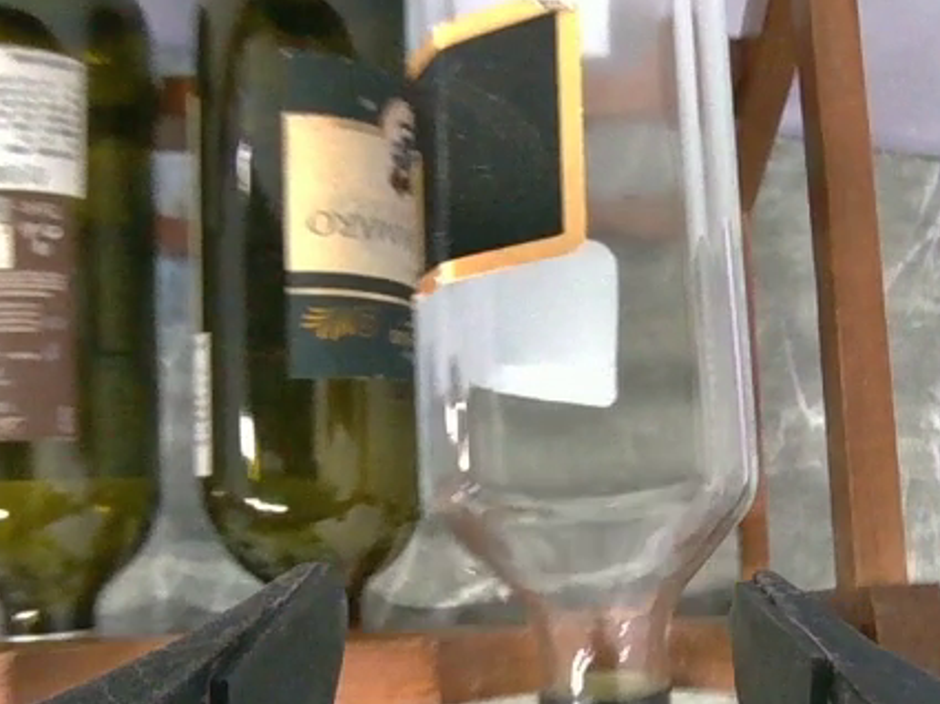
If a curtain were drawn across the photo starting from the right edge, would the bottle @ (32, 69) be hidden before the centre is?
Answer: no
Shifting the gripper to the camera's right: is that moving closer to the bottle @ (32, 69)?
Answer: no
